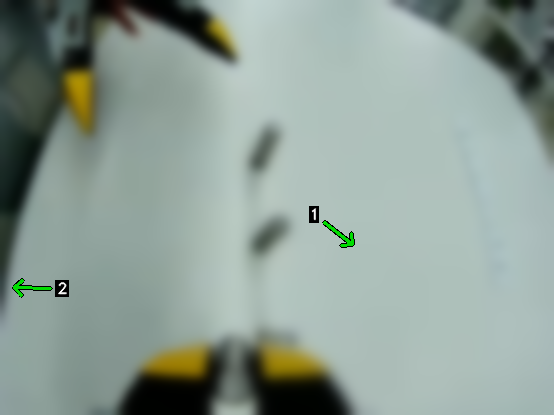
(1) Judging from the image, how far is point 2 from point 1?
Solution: 32.4 cm
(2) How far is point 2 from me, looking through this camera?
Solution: 17.0 cm
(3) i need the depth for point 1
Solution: 28.2 cm
